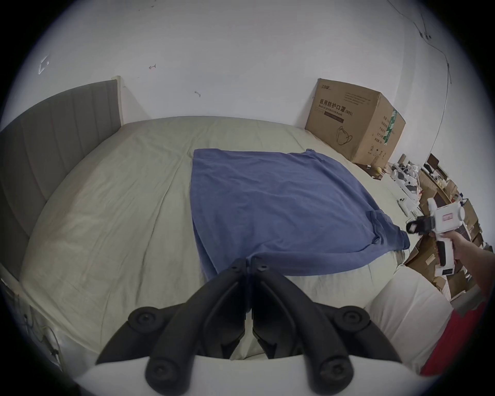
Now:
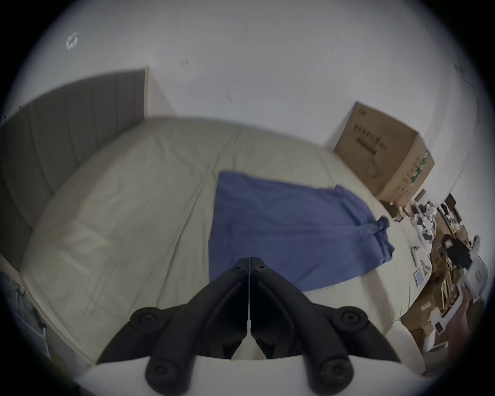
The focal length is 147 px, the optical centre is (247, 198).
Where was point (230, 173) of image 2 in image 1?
[204, 150]
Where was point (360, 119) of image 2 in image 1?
[325, 94]
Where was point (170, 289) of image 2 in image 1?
[155, 243]
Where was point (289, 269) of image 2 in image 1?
[268, 214]
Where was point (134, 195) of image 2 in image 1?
[120, 180]
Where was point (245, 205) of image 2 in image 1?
[220, 171]
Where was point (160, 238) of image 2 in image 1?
[146, 205]
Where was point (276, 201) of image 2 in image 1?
[249, 166]
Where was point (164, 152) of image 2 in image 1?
[143, 146]
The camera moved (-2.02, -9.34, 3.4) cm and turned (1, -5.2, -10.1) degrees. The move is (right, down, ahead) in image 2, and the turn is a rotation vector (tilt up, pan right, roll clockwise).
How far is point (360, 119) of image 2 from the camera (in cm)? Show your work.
Match in image 1: (325, 94)
Lens distortion: too large to triangulate
Depth ≈ 77.2 cm
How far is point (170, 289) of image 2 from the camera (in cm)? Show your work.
Match in image 1: (155, 243)
Lens distortion: too large to triangulate
Depth ≈ 18.6 cm
